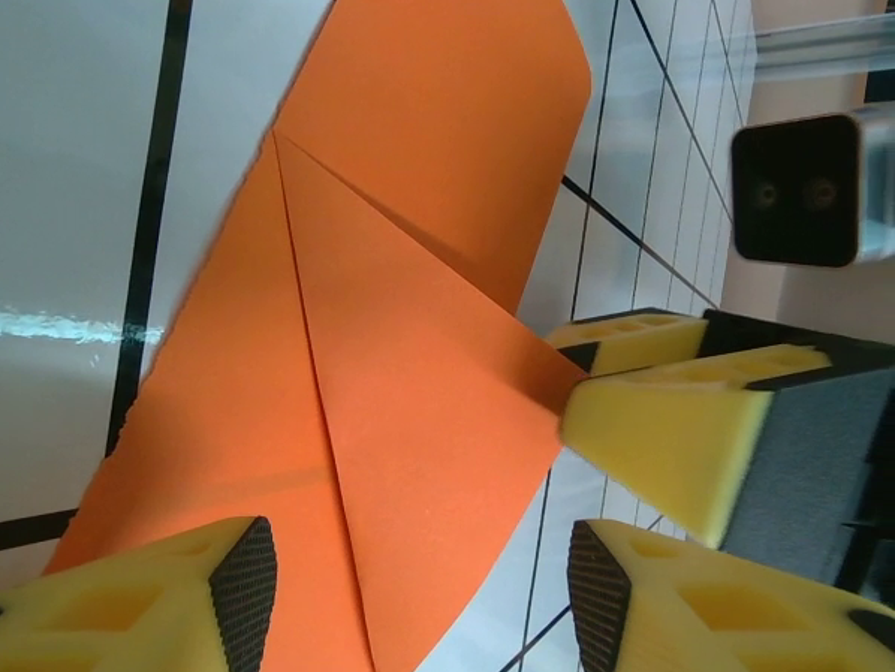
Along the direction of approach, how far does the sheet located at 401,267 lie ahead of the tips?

Counting only the direction the gripper points, the sheet located at 401,267 is ahead of the jaw tips by 0.059 metres.

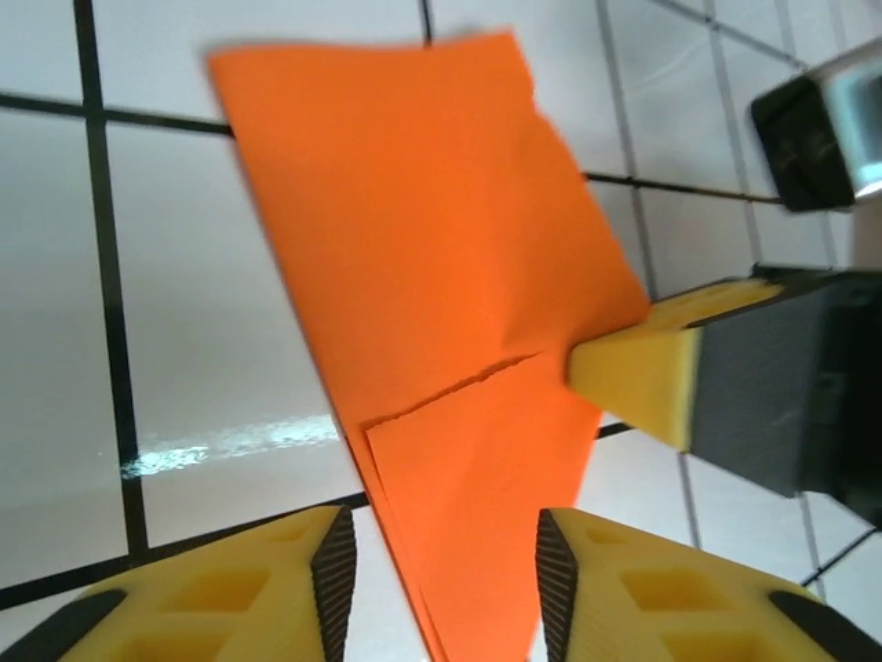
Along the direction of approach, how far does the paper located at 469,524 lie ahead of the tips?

Counting only the direction the gripper points, the paper located at 469,524 is ahead of the jaw tips by 0.051 metres.

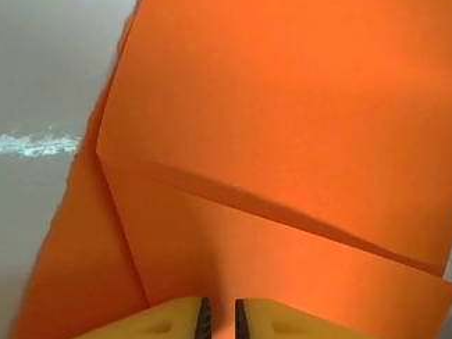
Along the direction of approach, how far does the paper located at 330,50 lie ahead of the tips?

Counting only the direction the gripper points, the paper located at 330,50 is ahead of the jaw tips by 0.037 metres.

